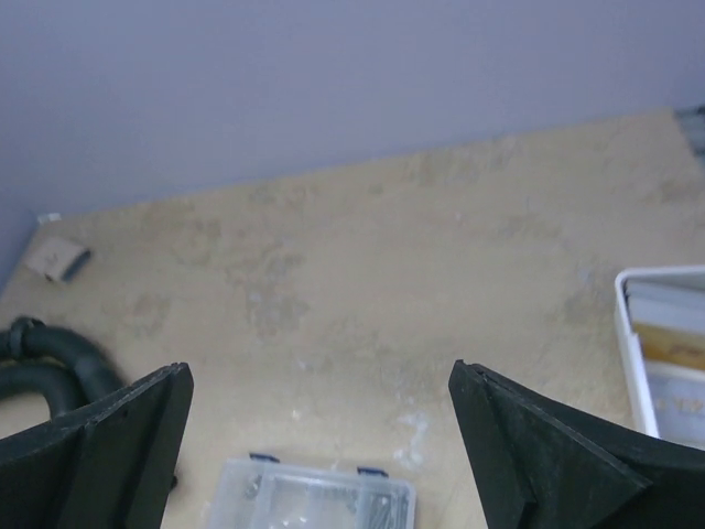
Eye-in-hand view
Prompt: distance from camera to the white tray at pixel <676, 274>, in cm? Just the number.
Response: 45.4

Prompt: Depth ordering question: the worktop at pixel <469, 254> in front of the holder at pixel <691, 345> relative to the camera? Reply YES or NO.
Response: NO.

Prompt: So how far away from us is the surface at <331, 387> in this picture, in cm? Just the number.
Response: 55.5

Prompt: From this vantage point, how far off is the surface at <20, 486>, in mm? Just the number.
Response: 64

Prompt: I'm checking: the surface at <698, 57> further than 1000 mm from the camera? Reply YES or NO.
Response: NO.

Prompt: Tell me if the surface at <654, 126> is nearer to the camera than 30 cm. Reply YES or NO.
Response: NO.

